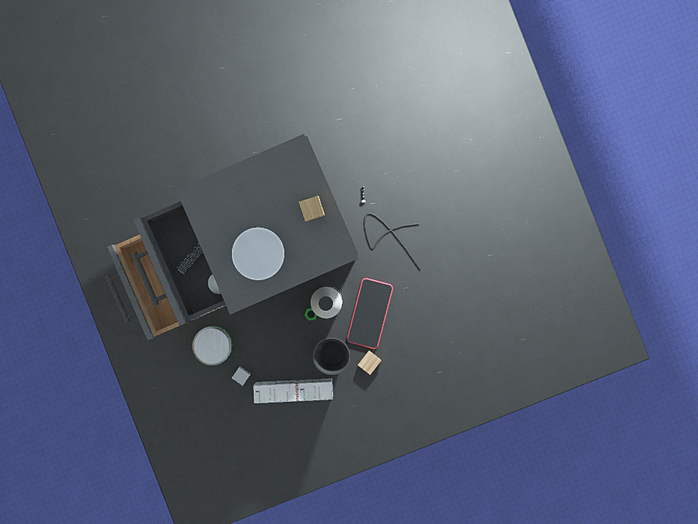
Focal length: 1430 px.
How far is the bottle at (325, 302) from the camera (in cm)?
299.0
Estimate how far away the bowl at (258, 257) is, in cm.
258.0
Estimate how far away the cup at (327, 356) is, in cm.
313.1
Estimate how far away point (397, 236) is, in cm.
314.6
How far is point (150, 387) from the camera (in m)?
3.15
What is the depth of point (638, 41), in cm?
401.9
